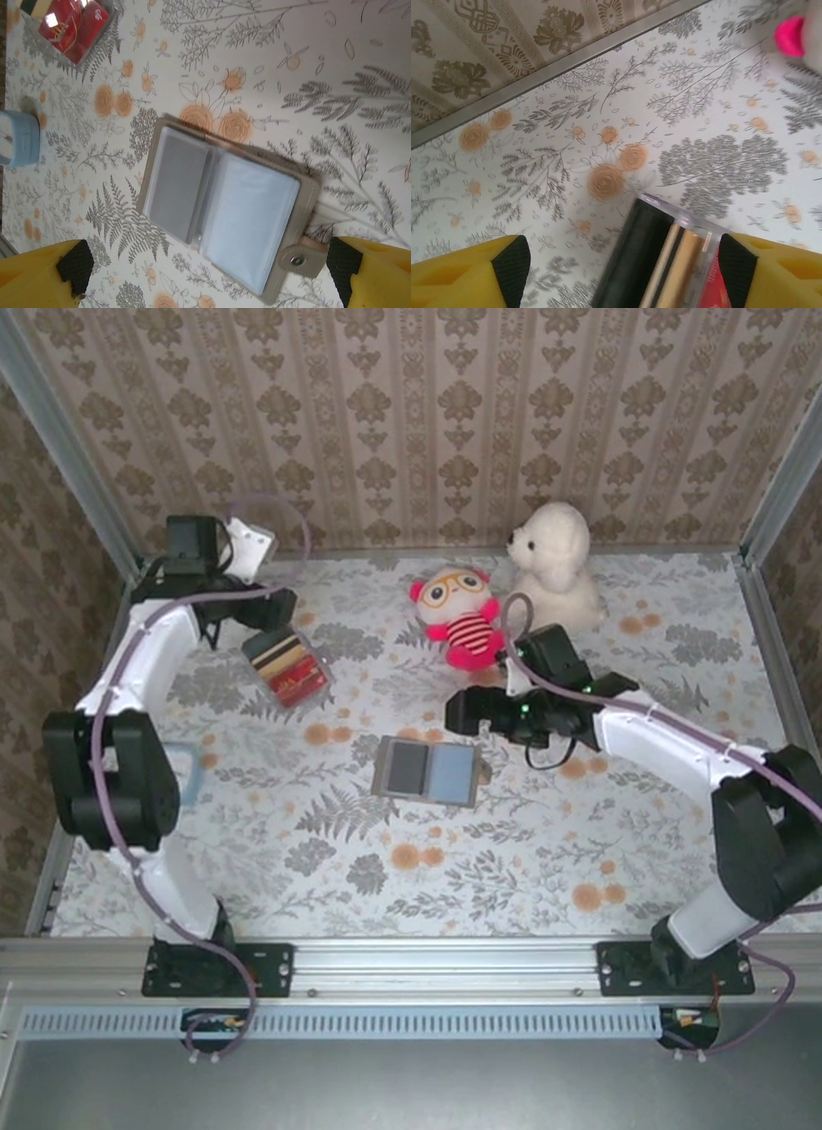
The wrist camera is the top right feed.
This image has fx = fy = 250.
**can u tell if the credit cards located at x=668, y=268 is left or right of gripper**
right

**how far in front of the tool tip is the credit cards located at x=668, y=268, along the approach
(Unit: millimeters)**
~66 mm

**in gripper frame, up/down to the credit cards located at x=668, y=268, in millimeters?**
93 mm down

